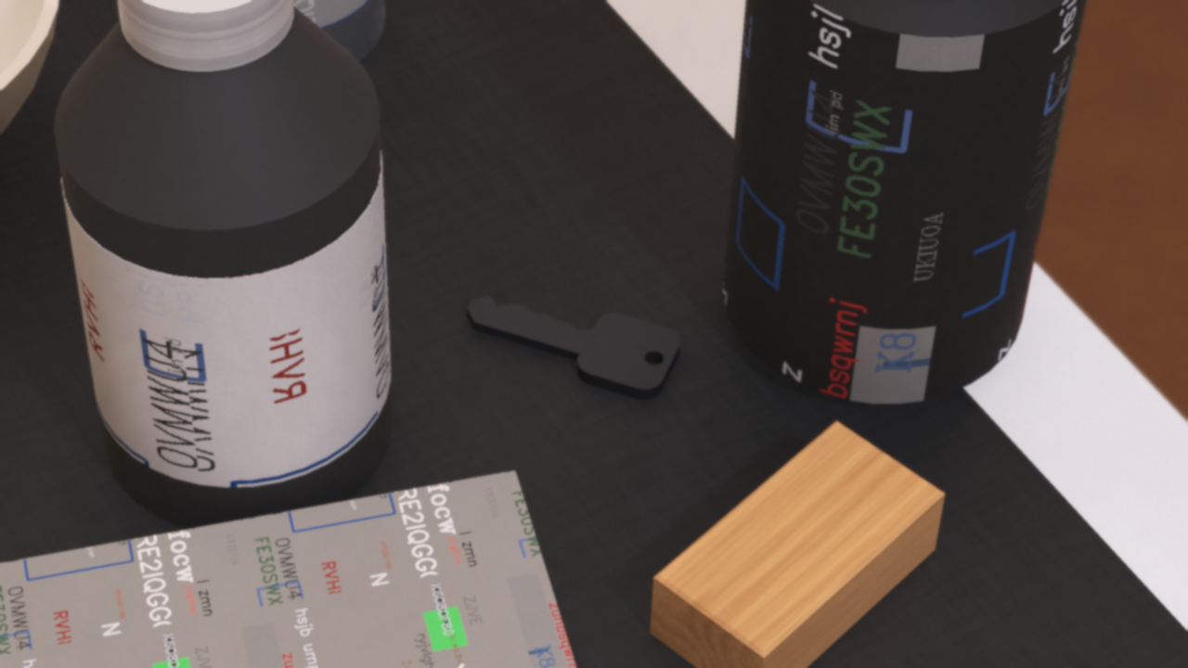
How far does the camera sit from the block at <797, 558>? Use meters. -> Close to 0.516 m.
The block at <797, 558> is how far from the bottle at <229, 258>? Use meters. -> About 0.120 m, straight-line.
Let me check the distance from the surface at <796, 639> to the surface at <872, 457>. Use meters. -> Estimated: 0.044 m.
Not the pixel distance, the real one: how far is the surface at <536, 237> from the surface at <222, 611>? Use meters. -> ~0.126 m
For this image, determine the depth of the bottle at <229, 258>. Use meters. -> I'd estimate 0.484 m.
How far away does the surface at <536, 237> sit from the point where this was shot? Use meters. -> About 0.599 m from the camera.
